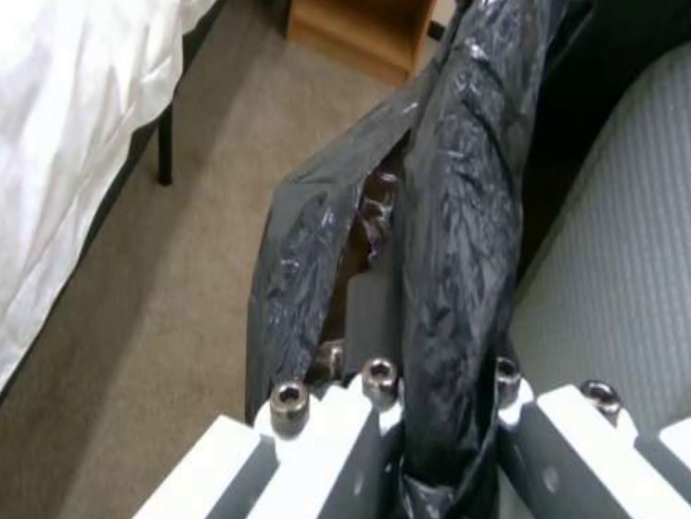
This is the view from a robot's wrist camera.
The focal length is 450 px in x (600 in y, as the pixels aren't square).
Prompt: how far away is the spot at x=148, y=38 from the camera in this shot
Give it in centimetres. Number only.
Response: 45.5

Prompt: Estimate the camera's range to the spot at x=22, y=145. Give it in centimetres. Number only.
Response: 29.9

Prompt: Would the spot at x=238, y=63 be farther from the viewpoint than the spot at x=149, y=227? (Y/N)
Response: Y

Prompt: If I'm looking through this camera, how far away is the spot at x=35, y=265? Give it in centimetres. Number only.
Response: 35.8

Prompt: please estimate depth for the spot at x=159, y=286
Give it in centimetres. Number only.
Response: 79.9

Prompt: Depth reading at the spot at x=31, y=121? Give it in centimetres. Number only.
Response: 30.5

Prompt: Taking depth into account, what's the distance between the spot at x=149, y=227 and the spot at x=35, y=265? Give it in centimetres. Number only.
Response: 51.3

